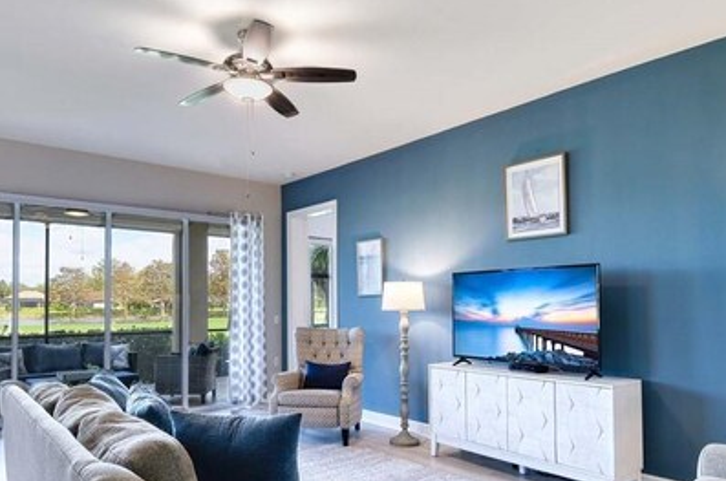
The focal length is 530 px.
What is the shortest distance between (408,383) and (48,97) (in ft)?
12.9

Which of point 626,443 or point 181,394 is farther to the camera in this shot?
point 181,394

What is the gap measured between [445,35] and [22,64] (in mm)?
2719

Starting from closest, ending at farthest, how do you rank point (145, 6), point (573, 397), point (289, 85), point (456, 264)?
point (145, 6) < point (573, 397) < point (289, 85) < point (456, 264)

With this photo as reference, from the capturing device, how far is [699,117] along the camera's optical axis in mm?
3473

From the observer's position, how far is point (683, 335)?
11.2ft

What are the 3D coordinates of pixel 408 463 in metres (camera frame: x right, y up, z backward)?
(0.35, -1.76, -4.03)

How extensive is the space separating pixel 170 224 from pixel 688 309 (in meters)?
5.08

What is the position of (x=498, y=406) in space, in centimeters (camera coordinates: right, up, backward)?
(98, -123, -381)

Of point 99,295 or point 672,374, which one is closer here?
point 672,374

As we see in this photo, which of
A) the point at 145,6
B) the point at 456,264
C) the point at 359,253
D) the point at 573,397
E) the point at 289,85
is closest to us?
the point at 145,6

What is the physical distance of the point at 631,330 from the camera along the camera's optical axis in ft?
12.0

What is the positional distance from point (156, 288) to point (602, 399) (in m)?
4.68

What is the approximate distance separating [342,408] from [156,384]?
2.48 meters

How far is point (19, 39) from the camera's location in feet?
10.3

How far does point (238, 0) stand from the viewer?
2846 millimetres

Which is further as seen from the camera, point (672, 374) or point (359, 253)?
point (359, 253)

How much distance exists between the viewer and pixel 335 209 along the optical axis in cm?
628

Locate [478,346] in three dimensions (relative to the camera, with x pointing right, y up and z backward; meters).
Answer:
(0.93, -0.89, -4.32)

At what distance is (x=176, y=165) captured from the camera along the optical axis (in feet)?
19.8

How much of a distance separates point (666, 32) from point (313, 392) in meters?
3.70

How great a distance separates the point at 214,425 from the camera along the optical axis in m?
1.66

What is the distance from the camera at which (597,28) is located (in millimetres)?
3257
